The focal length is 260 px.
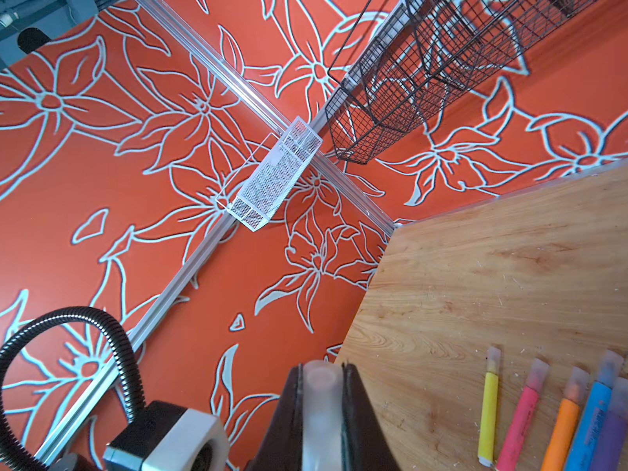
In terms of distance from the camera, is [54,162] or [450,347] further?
[54,162]

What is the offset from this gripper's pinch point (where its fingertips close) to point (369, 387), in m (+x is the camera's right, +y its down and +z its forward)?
(0.111, 0.241, 0.445)

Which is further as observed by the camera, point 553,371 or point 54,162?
point 54,162

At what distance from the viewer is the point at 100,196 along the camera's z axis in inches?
23.06

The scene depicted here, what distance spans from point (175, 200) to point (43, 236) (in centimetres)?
24.0

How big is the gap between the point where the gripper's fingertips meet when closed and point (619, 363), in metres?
0.36

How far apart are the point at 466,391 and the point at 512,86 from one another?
45.4 cm

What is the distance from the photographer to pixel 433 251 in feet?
2.05

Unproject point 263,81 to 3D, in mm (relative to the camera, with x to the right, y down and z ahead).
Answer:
(-133, -385, 699)

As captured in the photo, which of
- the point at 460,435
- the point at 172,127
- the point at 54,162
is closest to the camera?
the point at 460,435

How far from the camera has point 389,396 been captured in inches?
19.16

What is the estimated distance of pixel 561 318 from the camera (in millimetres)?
336

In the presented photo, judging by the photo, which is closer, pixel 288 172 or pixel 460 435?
pixel 460 435

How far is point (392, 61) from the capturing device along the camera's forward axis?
1.505 ft

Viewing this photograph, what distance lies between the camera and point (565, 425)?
0.884 feet

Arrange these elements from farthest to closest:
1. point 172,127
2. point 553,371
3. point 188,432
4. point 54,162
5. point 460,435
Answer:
1. point 172,127
2. point 54,162
3. point 460,435
4. point 553,371
5. point 188,432

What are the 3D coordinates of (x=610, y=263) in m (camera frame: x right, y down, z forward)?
(0.382, 0.033, 0.325)

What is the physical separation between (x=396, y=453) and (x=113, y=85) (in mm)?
908

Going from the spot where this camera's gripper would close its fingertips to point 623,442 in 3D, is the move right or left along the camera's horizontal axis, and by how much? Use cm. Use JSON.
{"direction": "right", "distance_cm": 28.4}

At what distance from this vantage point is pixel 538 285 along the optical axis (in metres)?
0.38

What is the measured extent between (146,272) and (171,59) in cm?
51.6

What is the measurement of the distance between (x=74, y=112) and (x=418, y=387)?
0.87m

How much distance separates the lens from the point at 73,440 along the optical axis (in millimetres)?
512

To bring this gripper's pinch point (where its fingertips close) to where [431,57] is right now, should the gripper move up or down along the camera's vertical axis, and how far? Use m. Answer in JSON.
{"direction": "up", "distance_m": 0.331}

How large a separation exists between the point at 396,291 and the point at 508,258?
26.1cm

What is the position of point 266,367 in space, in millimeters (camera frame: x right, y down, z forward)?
(-116, 306, 669)

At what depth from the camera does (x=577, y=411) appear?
0.27 meters
